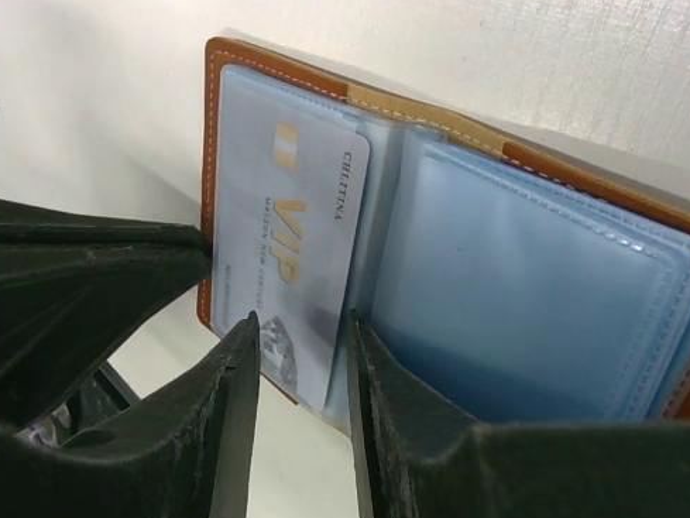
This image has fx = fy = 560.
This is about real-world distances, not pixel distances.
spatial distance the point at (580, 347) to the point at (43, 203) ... 31 cm
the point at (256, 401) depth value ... 14 cm
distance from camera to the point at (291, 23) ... 15 cm
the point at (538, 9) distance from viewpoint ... 10 cm
